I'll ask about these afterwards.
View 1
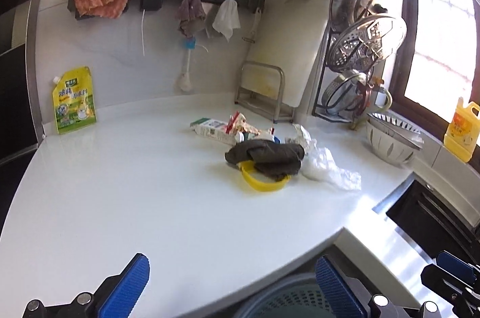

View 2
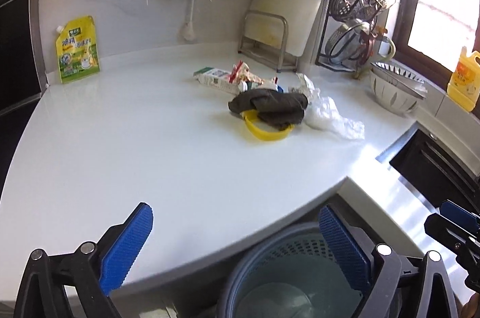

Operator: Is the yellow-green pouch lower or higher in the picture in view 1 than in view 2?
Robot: lower
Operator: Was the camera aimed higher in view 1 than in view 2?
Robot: yes
